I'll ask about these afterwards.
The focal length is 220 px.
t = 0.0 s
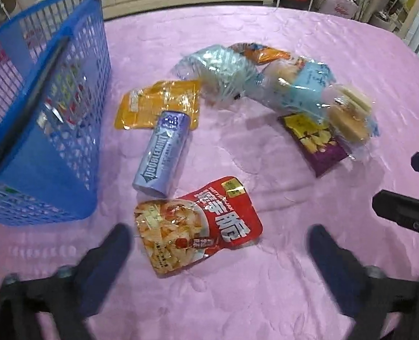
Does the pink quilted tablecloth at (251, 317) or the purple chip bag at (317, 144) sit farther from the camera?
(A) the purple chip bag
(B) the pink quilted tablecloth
(A) the purple chip bag
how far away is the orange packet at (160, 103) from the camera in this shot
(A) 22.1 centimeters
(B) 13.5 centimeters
(A) 22.1 centimeters
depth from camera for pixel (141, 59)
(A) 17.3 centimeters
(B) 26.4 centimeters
(B) 26.4 centimeters
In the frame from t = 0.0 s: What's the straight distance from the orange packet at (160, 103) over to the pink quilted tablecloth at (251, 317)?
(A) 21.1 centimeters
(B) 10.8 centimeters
(A) 21.1 centimeters
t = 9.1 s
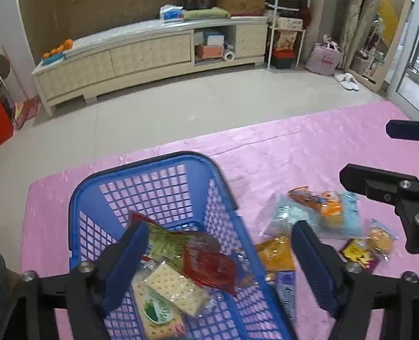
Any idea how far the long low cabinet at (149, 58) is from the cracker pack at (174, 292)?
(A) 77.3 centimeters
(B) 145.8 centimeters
(B) 145.8 centimeters
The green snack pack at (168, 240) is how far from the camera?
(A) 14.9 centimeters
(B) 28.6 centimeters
(B) 28.6 centimeters
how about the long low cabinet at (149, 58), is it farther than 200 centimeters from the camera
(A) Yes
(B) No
(B) No
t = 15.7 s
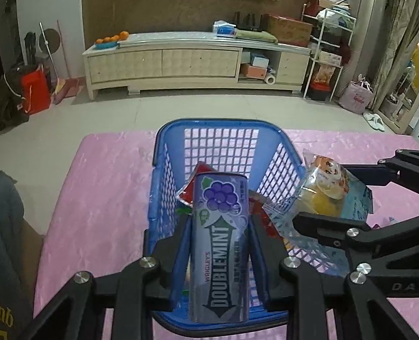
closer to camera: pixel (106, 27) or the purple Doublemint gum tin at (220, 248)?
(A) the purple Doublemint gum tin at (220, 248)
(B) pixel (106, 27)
(A) the purple Doublemint gum tin at (220, 248)
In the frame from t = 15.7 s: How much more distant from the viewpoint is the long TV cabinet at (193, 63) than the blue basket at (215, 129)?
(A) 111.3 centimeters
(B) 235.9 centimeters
(A) 111.3 centimeters
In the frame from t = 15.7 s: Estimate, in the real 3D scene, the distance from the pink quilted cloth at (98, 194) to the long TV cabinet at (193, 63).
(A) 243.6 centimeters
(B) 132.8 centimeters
(B) 132.8 centimeters
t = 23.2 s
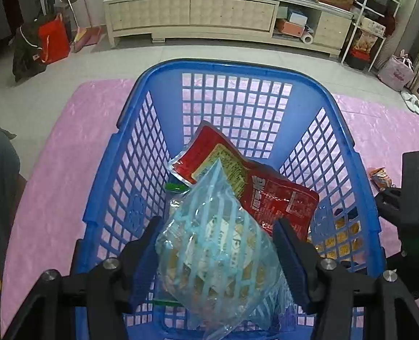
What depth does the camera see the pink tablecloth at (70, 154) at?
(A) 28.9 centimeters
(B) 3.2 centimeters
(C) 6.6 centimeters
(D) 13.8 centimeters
(A) 28.9 centimeters
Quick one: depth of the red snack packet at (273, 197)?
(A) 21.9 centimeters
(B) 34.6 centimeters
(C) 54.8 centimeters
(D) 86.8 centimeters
(A) 21.9 centimeters
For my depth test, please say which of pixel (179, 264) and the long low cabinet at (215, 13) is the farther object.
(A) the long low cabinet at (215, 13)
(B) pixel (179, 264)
(A) the long low cabinet at (215, 13)
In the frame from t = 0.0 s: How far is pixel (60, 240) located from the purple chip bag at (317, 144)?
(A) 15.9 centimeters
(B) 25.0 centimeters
(B) 25.0 centimeters
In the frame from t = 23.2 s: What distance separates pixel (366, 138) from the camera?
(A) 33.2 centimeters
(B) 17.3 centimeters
(A) 33.2 centimeters
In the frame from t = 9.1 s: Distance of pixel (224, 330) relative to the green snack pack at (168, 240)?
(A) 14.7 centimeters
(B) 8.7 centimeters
(A) 14.7 centimeters
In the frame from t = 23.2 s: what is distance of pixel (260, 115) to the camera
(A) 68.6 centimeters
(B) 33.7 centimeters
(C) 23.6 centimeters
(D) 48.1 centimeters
(C) 23.6 centimeters
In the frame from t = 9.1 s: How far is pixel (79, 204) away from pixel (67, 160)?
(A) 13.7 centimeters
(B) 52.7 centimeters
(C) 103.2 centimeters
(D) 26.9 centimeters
(C) 103.2 centimeters
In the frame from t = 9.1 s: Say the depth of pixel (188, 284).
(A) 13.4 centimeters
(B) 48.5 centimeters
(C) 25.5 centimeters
(C) 25.5 centimeters
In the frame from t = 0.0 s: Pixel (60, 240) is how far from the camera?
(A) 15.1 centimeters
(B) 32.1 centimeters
(A) 15.1 centimeters
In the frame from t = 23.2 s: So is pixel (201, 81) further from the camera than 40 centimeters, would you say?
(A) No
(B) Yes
(A) No
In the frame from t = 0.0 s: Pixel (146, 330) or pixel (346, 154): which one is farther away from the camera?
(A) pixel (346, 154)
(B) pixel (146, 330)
(A) pixel (346, 154)
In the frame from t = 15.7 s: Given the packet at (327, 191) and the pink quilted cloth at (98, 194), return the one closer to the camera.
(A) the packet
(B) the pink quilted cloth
(A) the packet
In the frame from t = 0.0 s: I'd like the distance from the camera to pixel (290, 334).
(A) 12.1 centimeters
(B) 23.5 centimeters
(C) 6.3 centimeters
(A) 12.1 centimeters
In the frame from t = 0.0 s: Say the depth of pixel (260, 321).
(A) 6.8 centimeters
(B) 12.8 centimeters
(B) 12.8 centimeters
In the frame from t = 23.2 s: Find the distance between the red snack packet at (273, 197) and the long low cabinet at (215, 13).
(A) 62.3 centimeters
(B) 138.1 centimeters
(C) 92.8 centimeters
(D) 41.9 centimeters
(B) 138.1 centimeters
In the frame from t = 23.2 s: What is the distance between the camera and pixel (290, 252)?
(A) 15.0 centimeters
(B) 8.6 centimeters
(B) 8.6 centimeters
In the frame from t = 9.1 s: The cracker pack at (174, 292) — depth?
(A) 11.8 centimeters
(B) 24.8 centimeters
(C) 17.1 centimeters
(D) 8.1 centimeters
(B) 24.8 centimeters
